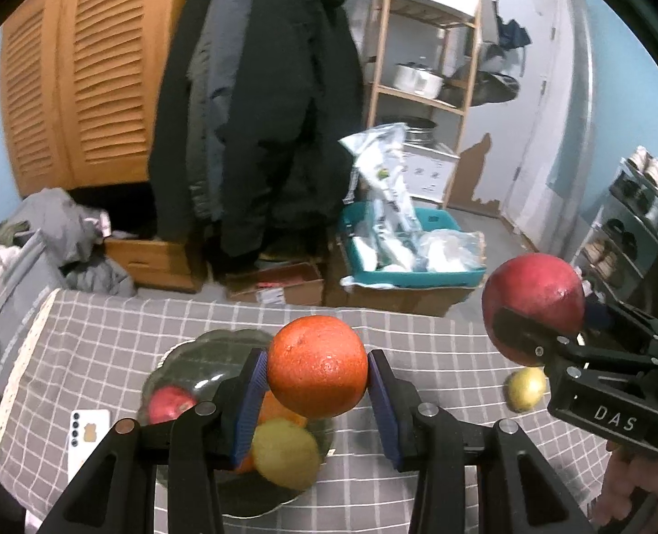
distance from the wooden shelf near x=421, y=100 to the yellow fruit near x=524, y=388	29.7 inches.
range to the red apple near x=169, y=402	10.0 inches.
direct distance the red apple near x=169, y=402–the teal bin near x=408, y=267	22.2 inches.
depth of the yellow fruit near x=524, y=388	13.4 inches.
